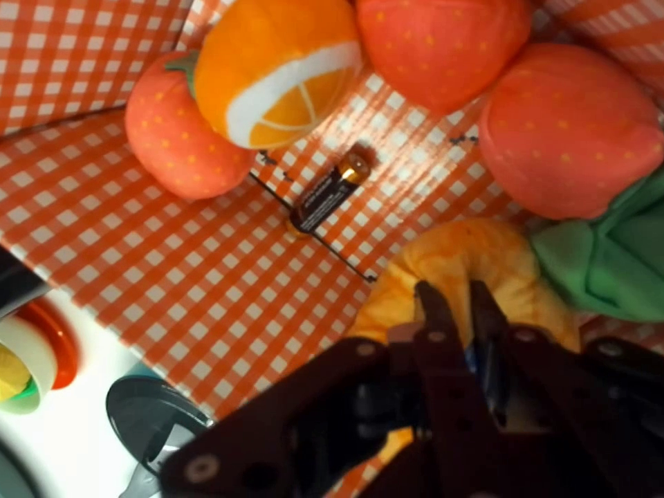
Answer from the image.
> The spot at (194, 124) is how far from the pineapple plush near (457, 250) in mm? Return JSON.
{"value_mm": 109}
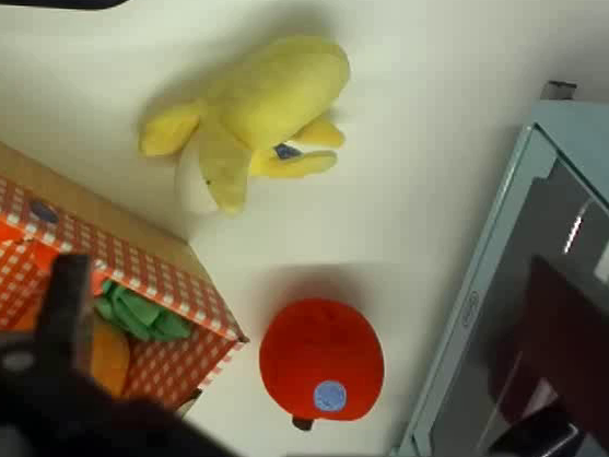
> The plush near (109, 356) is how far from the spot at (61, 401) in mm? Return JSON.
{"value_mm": 407}
